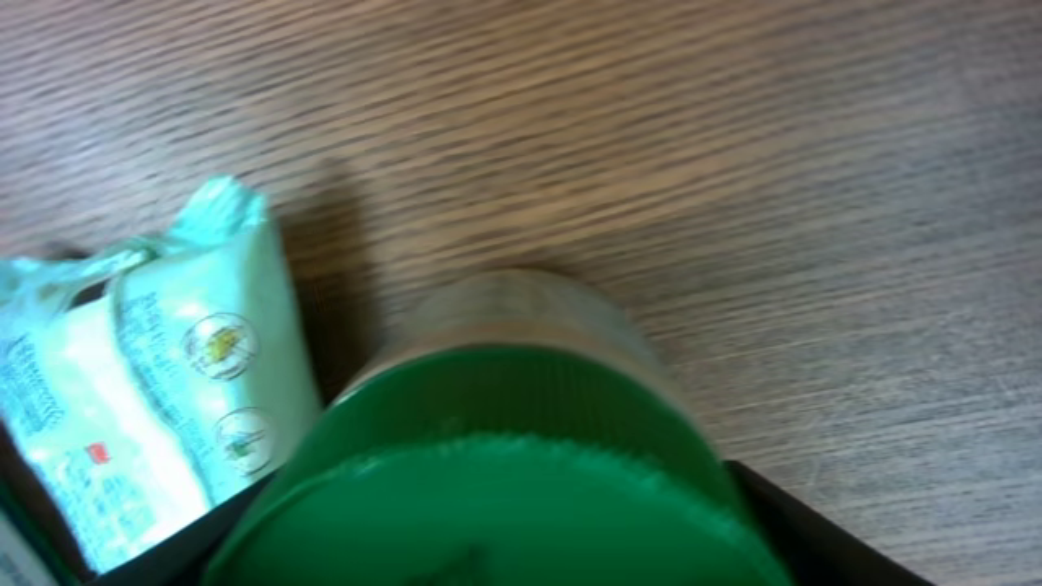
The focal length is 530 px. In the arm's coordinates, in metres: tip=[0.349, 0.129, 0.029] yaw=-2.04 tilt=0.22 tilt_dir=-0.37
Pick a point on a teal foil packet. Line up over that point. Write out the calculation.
Teal foil packet: pixel (160, 406)
Going straight down, the gripper lands at: (519, 396)
Offset right in the image ≈ -0.072 m
Offset up in the image ≈ 0.009 m
Image right, in the arm's axes = (cos(yaw), sin(yaw)) = (cos(-2.04), sin(-2.04)) = (-0.452, -0.892)
Image up, in the arm's axes = (-sin(yaw), cos(yaw)) = (0.892, -0.452)
Move = offset right · image right + offset up · image up = -0.072 · (-0.452, -0.892) + 0.009 · (0.892, -0.452) = (0.041, 0.060) m
Target = tip + move = (0.349, 0.129) + (0.041, 0.060) = (0.390, 0.189) m
Distance to move = √(0.041² + 0.060²) = 0.073 m
Lined up to begin with (within 0.02 m)? 0.073 ≥ 0.02, so no
